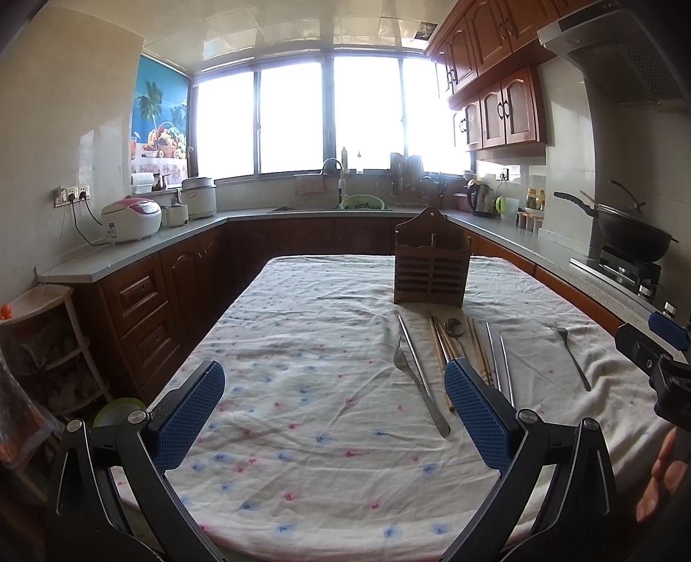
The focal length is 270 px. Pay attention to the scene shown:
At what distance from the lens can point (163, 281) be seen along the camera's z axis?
40.43 inches

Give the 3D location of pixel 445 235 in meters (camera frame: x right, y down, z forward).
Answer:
(0.228, -0.097, 0.503)

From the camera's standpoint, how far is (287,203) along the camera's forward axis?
212.5 cm

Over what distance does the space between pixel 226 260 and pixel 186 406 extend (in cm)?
174.1

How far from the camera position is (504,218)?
1.341 metres

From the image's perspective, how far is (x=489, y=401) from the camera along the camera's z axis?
0.229 ft

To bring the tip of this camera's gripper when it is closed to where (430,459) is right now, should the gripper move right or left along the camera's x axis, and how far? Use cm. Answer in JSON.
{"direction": "right", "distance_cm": 9.1}

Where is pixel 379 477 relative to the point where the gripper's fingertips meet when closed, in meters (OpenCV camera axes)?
(0.041, 0.134, 0.055)

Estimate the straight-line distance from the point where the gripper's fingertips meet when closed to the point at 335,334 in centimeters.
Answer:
28.5

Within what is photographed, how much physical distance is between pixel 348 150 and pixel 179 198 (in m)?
1.410

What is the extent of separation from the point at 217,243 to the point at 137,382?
98.4cm

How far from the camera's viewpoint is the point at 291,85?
6.350 ft

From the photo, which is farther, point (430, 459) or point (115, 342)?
point (115, 342)

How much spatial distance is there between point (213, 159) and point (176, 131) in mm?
493

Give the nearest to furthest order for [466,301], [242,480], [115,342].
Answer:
1. [242,480]
2. [466,301]
3. [115,342]

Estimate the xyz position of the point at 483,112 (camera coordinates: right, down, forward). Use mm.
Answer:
(977, -1107, 1251)

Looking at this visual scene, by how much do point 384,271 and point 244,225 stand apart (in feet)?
4.096

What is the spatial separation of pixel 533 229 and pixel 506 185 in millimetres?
692

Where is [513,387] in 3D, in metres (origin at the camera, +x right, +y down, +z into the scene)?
(0.231, 0.133, 0.265)

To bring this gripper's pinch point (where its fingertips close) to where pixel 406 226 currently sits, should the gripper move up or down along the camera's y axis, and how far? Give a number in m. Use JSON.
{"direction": "up", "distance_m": 0.151}

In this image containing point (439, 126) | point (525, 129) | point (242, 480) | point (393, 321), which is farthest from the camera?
point (439, 126)

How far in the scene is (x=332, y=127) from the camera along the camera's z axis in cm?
205.7

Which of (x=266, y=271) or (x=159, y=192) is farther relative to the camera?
(x=159, y=192)

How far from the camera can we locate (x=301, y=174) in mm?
2143

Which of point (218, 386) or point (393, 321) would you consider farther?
point (393, 321)

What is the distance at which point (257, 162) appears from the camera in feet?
7.184

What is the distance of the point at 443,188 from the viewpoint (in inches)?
71.19
